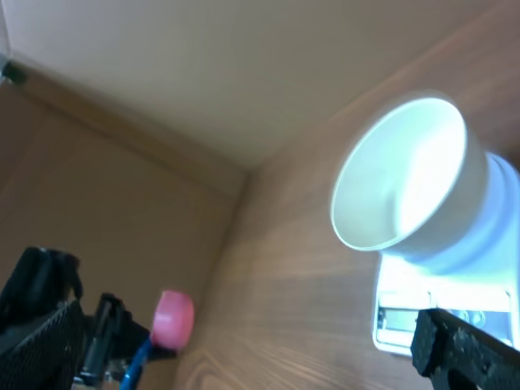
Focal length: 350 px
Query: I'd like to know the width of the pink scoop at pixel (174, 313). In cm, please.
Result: 4.5cm
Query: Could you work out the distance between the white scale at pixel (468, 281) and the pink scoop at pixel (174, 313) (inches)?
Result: 12.0in
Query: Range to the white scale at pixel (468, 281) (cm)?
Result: 31.1cm
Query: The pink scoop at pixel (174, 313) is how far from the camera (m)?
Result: 0.405m
